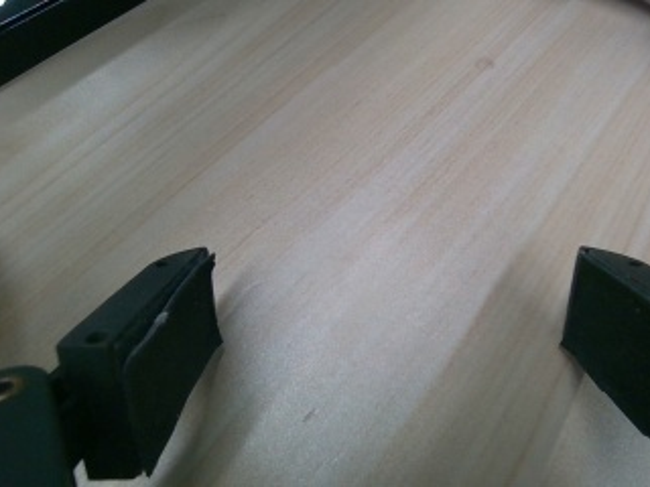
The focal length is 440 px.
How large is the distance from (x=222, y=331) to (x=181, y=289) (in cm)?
3.0

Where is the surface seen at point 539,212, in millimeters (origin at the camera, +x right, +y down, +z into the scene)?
(58, -8, 115)

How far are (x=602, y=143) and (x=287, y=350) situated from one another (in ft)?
0.35

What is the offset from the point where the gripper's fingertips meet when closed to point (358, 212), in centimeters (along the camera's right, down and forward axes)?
(-0.7, -1.6, 0.5)

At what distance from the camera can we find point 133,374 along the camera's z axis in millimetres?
62

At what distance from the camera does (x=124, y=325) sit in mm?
65

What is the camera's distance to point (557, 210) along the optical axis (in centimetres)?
11.5

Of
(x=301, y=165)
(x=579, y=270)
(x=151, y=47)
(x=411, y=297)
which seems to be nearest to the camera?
(x=579, y=270)

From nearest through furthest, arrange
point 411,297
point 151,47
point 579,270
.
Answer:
point 579,270
point 411,297
point 151,47

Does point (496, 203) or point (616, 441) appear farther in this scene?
point (496, 203)

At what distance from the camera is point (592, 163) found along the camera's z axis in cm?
12.2

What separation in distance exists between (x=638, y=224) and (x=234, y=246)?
0.11 meters

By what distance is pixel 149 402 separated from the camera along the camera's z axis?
67 millimetres

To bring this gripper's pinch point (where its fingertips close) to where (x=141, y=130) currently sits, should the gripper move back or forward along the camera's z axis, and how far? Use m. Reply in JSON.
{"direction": "forward", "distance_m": 0.022}

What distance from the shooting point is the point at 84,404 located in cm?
6.2

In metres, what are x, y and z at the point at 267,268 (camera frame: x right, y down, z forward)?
(-0.014, 0.006, 0.111)

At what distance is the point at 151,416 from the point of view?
0.220 ft

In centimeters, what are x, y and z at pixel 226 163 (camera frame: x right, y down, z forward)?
(-2.8, -2.3, 12.8)

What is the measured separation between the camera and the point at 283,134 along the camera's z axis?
0.13m

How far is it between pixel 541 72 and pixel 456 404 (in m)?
0.11

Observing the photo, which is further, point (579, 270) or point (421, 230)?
point (421, 230)

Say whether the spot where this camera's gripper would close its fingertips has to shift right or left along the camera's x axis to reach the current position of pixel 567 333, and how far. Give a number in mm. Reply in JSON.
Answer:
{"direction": "right", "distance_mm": 39}

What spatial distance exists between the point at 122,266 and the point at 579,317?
0.343ft

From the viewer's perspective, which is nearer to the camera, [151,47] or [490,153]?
[490,153]

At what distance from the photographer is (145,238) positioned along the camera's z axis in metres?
0.12

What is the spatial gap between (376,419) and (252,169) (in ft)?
0.24

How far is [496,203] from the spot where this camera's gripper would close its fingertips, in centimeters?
3.6
